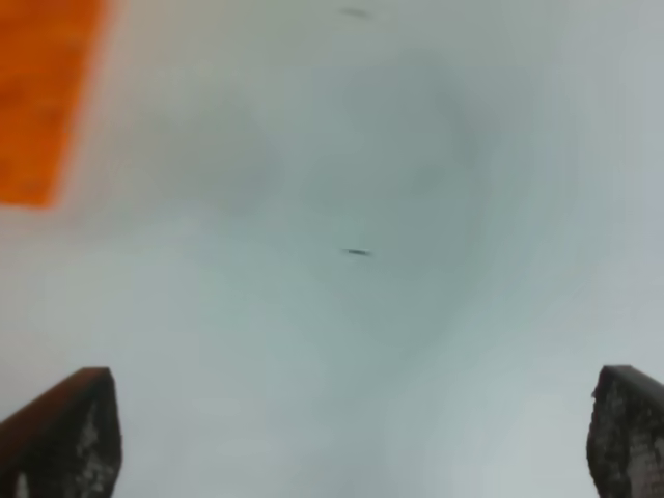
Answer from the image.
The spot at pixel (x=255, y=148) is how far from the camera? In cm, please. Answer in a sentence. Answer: The spot at pixel (x=255, y=148) appears at a camera distance of 33.8 cm.
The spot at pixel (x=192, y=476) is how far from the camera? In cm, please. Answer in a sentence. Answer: The spot at pixel (x=192, y=476) appears at a camera distance of 34.1 cm.
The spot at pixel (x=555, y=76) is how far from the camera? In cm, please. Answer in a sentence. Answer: The spot at pixel (x=555, y=76) appears at a camera distance of 34.6 cm.
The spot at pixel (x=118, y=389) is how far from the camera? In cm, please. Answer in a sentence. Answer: The spot at pixel (x=118, y=389) appears at a camera distance of 33.7 cm.
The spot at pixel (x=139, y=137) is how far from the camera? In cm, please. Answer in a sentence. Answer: The spot at pixel (x=139, y=137) appears at a camera distance of 33.5 cm.
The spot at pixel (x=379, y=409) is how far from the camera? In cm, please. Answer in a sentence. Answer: The spot at pixel (x=379, y=409) appears at a camera distance of 34.6 cm.
